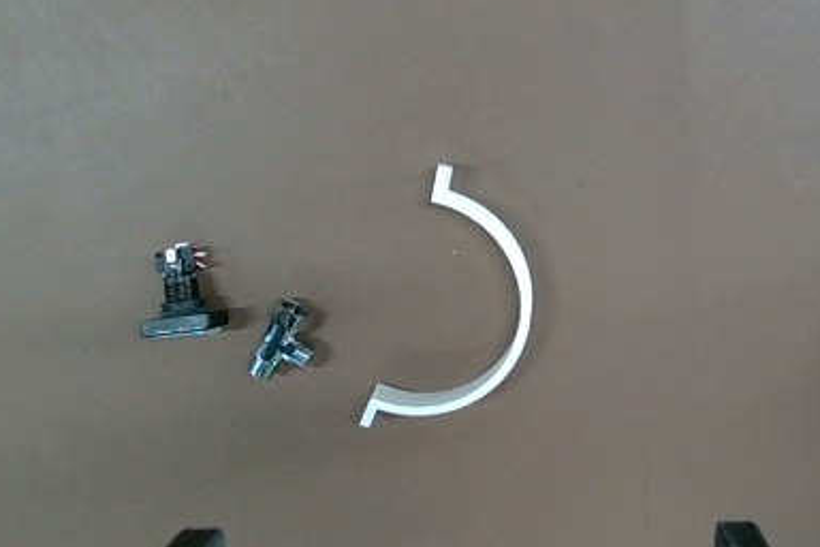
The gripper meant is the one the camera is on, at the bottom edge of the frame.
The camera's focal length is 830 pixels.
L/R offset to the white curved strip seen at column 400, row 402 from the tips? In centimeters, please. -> Left 8.2 centimeters.
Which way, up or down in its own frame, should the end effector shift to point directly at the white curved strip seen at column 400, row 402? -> Down.
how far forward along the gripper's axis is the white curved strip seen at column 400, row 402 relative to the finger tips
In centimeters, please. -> Approx. 42.4 centimeters.
